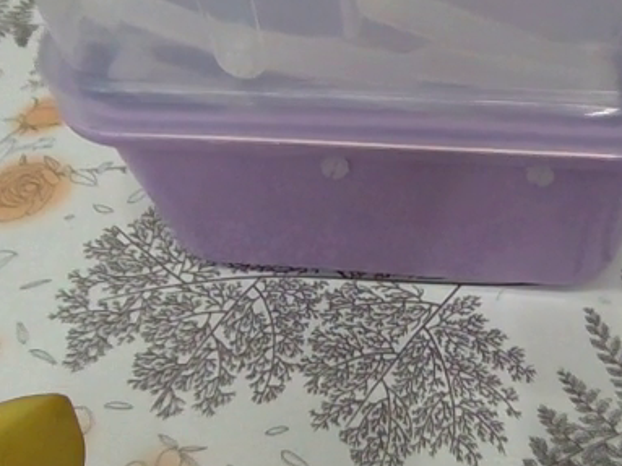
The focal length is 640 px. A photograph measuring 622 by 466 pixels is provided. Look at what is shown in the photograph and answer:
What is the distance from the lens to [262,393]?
0.181 metres

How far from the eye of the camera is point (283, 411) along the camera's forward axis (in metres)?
0.177

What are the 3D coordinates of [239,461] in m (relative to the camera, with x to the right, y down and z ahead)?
(-0.018, 0.059, 0.172)

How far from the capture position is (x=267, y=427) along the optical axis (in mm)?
175

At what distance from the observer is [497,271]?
0.179 metres

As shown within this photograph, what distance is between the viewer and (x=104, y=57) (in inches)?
5.58

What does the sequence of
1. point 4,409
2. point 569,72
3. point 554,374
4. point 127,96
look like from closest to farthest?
point 4,409 < point 569,72 < point 127,96 < point 554,374

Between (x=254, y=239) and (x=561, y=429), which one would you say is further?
(x=254, y=239)

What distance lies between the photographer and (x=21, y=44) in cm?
29.1

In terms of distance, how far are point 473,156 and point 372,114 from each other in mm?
24

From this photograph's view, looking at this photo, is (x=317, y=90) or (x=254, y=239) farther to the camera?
(x=254, y=239)

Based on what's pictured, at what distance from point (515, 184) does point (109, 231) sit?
5.51 inches

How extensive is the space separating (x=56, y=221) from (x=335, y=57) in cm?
14.0

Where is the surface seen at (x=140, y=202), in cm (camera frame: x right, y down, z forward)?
(-5.8, -1.1, 22.7)

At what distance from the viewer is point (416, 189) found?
150 millimetres

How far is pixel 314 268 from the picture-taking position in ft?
0.657

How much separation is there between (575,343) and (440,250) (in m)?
0.046
